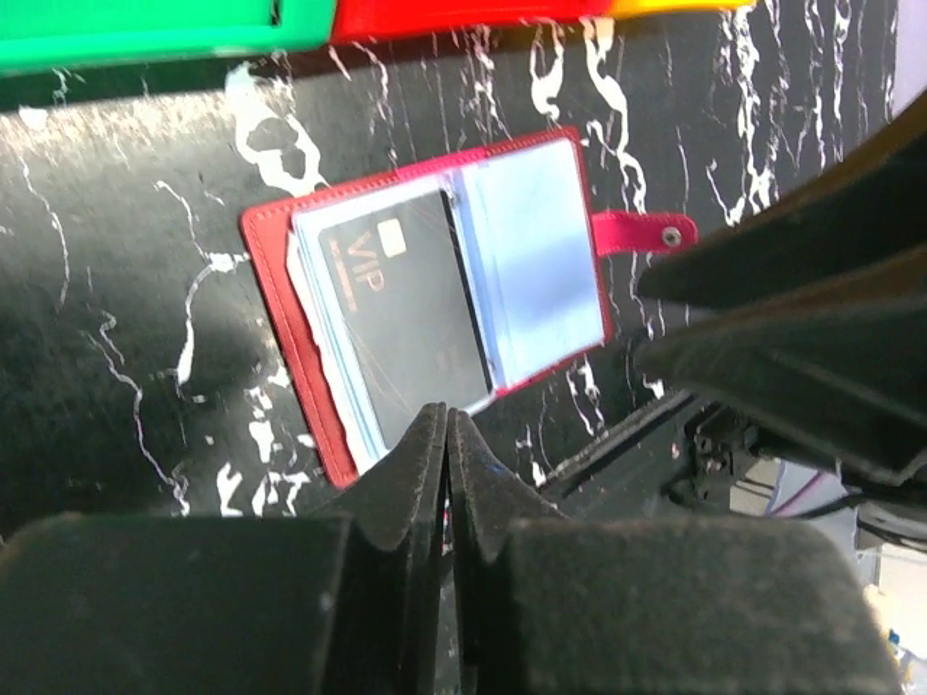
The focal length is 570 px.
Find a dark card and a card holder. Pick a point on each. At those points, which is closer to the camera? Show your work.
Dark card: pixel (394, 261), depth ~ 20.0 cm
Card holder: pixel (507, 203), depth ~ 22.9 cm
Comparison: 20.0 < 22.9
Closer to the camera: dark card
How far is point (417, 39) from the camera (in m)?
0.206
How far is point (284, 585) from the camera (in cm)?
3.1
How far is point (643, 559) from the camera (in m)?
0.032
